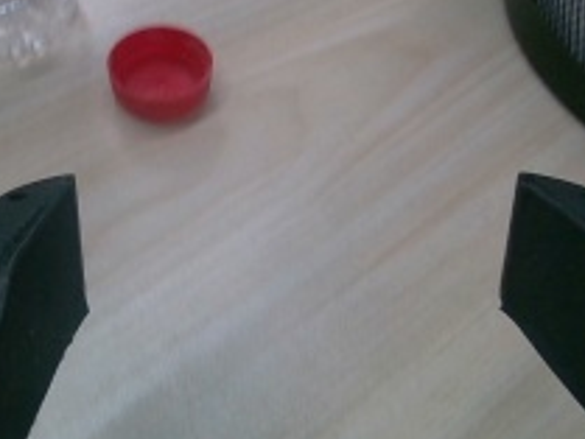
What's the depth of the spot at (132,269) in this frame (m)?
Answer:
0.162
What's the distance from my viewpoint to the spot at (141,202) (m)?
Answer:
0.172
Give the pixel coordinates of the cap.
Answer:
(158,74)
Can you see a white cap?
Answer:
nope
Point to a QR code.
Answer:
no QR code visible
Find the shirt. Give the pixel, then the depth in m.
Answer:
no shirt visible
